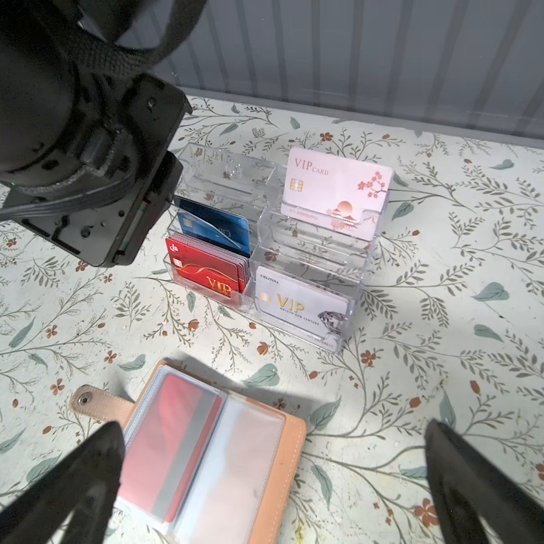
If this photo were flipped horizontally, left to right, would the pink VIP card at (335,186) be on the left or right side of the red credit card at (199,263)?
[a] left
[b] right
a

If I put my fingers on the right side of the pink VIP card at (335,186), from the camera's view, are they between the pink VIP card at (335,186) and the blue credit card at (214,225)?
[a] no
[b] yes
a

